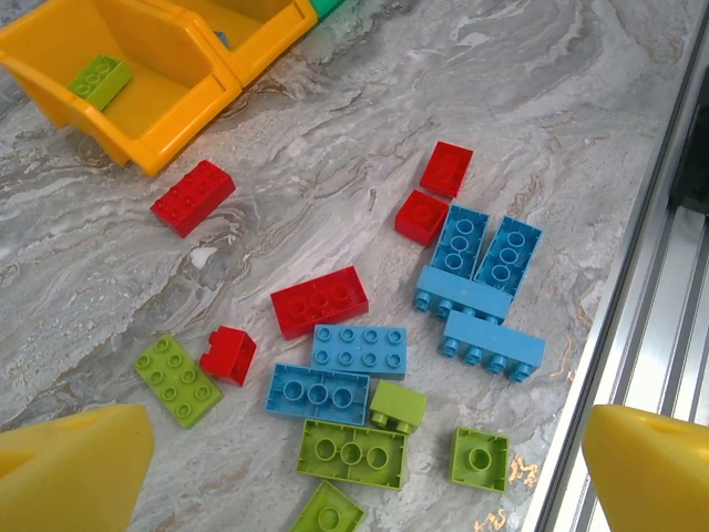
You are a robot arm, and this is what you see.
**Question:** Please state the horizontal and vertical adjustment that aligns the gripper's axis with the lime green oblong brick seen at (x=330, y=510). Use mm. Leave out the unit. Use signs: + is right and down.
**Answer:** -20, 171

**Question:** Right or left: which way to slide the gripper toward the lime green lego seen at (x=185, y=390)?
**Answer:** left

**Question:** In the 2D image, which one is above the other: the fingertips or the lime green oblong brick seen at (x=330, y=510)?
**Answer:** the fingertips

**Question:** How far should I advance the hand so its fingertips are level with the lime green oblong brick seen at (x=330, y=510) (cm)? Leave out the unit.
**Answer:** 10.1

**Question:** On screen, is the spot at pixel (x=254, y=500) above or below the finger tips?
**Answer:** below

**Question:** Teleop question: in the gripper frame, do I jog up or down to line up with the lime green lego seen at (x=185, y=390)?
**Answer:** down

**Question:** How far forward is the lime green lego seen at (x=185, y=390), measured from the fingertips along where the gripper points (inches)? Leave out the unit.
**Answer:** 6.2

